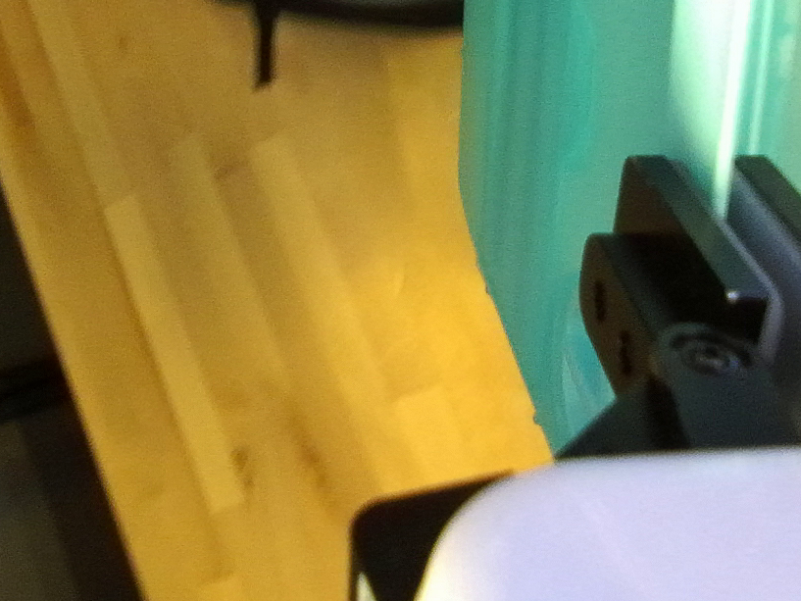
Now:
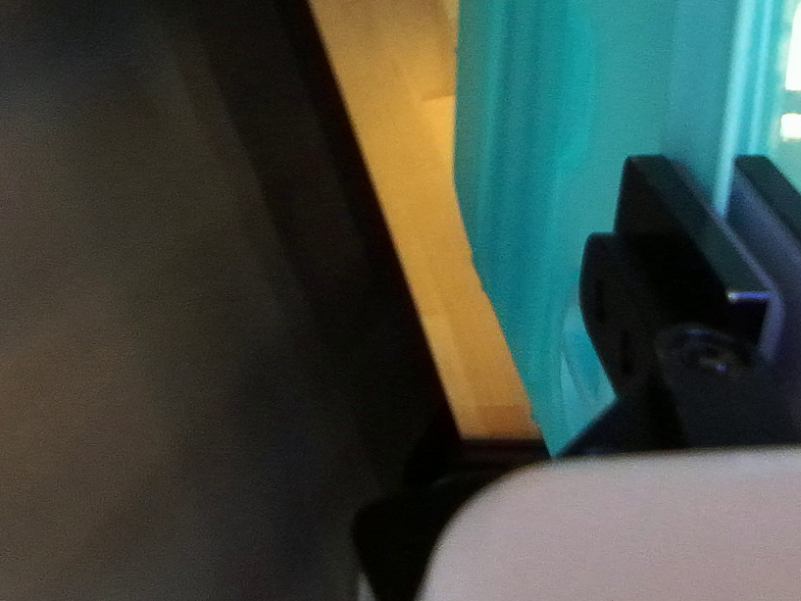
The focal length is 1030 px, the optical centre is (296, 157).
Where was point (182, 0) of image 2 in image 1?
[43, 490]
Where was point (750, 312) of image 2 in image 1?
on the gripper
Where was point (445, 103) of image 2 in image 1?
[217, 585]
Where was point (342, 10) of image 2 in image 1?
[136, 504]
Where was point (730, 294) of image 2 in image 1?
on the gripper
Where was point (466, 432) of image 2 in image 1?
out of view
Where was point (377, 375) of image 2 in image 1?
out of view
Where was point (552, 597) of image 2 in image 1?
on the gripper
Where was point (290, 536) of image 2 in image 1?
out of view
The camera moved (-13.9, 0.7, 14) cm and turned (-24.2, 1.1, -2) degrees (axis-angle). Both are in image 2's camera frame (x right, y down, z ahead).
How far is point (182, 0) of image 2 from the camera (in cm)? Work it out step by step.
Match in image 1: (43, 490)
Lens distortion: small
Corrected for the turn = (43, 490) rotated by (24.2, -1.1, 2) degrees = (29, 35)
Parallax in x = 29 - 182 = -153 px
Pixels from centre = 29 - 296 = -267 px
Depth = (focal length × move right - pixels from centre × move ahead) / parallax = (1030 × (-13.9) - (-267) × 14) / (-153) = (-14317 - (-3738)) / (-153) = -10579 / (-153) = 69.1 cm
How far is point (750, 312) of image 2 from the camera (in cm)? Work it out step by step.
Match in image 1: it moves with the camera, so can't triangulate
Estimated depth ≈ 11.9 cm
